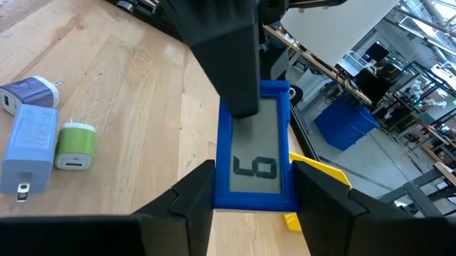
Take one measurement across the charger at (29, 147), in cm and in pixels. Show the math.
Real size ≈ 7.6 cm
Endpoints: (19, 201), (38, 107)
Size in the image = sqrt((38 - 19)^2 + (201 - 107)^2) = 96 px
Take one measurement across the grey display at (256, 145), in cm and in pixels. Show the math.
Real size ≈ 2.1 cm
Endpoints: (231, 145), (278, 145)
Size in the image = 278 - 231 = 47 px
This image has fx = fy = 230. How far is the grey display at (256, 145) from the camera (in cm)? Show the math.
Depth = focal length * real size / size in the image = 230 * 2.1 / 47 = 10.3 cm
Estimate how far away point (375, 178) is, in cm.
323.2
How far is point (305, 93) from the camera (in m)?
3.598
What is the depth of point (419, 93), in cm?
442.3
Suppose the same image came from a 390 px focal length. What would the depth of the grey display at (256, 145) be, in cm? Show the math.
Depth = focal length * real size / size in the image = 390 * 2.1 / 47 = 17.4 cm
